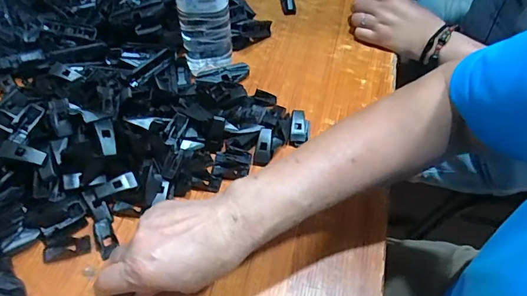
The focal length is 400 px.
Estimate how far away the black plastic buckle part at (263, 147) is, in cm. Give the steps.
Endpoints: (269, 129), (260, 165)
True span ~ 4.3 cm
Span in the image = sqrt((269 - 260)**2 + (165 - 129)**2) = 37 px
Depth = focal length * true span / span in the image = 400 * 4.3 / 37 = 46.5 cm
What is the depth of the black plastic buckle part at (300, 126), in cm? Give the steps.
Endpoints: (301, 110), (297, 146)
True span ~ 4.4 cm
Span in the image = sqrt((301 - 297)**2 + (146 - 110)**2) = 36 px
Depth = focal length * true span / span in the image = 400 * 4.4 / 36 = 48.9 cm
